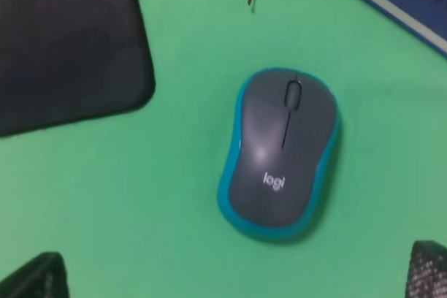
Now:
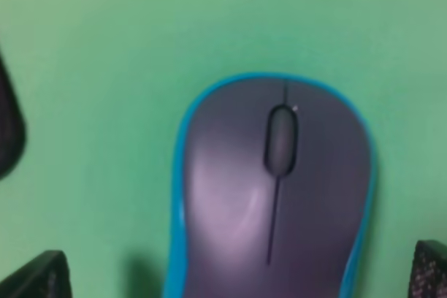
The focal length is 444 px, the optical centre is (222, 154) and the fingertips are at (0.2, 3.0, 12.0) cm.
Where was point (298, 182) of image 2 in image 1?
[300, 115]
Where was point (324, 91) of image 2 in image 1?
[315, 78]
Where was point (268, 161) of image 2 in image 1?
[286, 103]
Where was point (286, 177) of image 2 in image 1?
[294, 111]
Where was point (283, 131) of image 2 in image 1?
[294, 90]
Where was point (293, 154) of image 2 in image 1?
[298, 100]
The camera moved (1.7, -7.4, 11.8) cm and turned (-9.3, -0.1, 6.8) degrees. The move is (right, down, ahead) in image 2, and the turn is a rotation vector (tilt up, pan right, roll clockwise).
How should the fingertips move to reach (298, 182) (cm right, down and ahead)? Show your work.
In image 1: (300, 115)
Lens distortion: small
Corrected for the turn = (300, 115) rotated by (9.3, 0.1, -6.8) degrees = (293, 31)
Parallax in y = 31 − 182 = -151 px
Pixels from centre = 31 − 154 = -123 px
Depth = (focal length × move down − pixels from centre × move ahead) / parallax = (444 × (-7.4) − (-123) × 11.8) / (-151) = (-3285.6 − (-1451.4)) / (-151) = -1834.2 / (-151) = 12.1 cm
Right of the camera = (x − centre x) × depth / focal length = (298 − 222) × 12.1 / 444 = 2.1 cm
Down from the camera = (y − centre y) × depth / focal length = (182 − 154) × 12.1 / 444 = 0.8 cm
From the fingertips = (right, down, depth) − fingertips = (2.1, 0.8, 12.1) − (0.2, 3.0, 12.0) = (1.9, -2.2, 0.1) cm
Between the fingers? no
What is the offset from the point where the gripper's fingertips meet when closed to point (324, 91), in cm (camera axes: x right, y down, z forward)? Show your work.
In image 1: (315, 78)
Lens distortion: small
Corrected for the turn = (315, 78) rotated by (9.3, 0.1, -6.8) degrees = (305, -10)
Parallax in y = -10 − 91 = -101 px
Pixels from centre = -10 − 154 = -164 px
Depth = (focal length × move down − pixels from centre × move ahead) / parallax = (444 × (-7.4) − (-164) × 11.8) / (-101) = (-3285.6 − (-1935.2)) / (-101) = -1350.4 / (-101) = 13.4 cm
Right of the camera = (x − centre x) × depth / focal length = (324 − 222) × 13.4 / 444 = 3.1 cm
Down from the camera = (y − centre y) × depth / focal length = (91 − 154) × 13.4 / 444 = -1.9 cm
From the fingertips = (right, down, depth) − fingertips = (3.1, -1.9, 13.4) − (0.2, 3.0, 12.0) = (2.9, -4.9, 1.4) cm
Between the fingers? no
